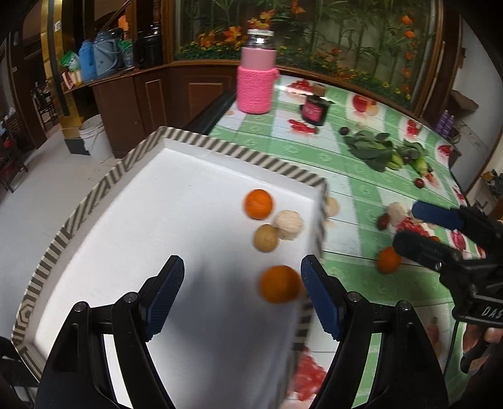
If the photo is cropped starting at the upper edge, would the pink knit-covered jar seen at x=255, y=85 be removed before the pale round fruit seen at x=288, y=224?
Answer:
yes
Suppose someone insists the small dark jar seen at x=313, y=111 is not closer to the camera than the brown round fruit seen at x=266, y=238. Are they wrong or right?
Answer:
right
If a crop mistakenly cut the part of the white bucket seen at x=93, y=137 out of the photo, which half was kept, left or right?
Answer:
right
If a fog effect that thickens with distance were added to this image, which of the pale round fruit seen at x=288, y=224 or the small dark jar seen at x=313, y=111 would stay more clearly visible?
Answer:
the pale round fruit
